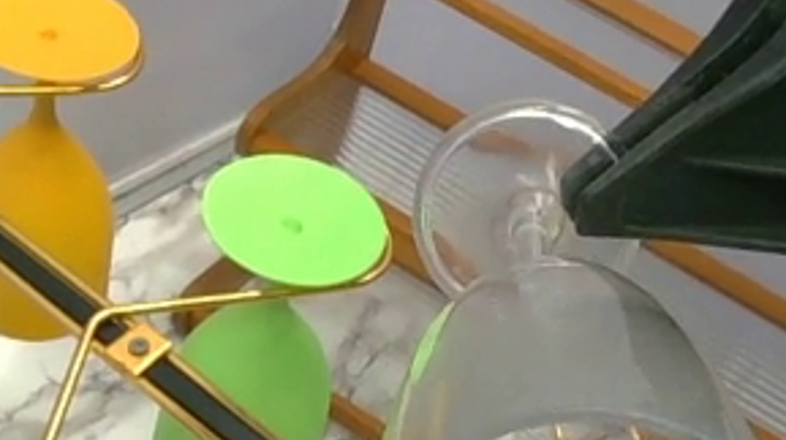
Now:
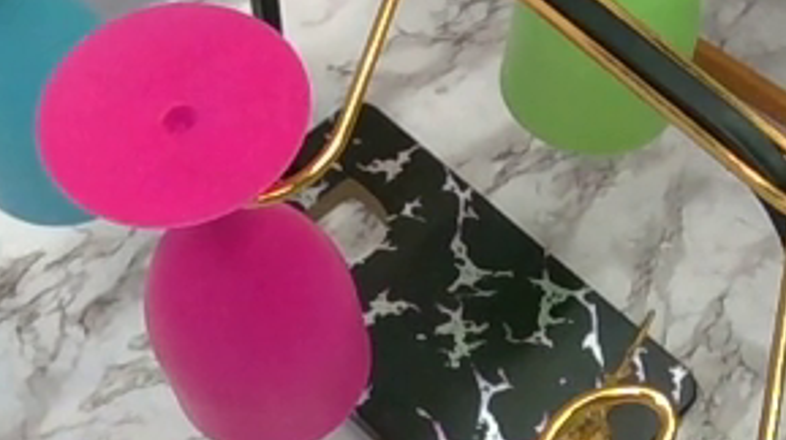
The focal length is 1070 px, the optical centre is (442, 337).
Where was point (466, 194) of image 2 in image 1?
out of view
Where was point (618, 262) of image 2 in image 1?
out of view
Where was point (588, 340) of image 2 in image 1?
out of view
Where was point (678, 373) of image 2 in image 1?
out of view
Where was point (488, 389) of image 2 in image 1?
out of view
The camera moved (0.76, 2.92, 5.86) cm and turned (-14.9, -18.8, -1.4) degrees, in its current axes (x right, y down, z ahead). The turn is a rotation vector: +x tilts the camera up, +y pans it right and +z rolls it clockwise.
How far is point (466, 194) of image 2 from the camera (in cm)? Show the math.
Match in image 1: out of view, so can't triangulate
Depth ≈ 59.8 cm
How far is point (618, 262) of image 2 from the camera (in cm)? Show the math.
Match in image 1: out of view, so can't triangulate
Depth ≈ 60.4 cm
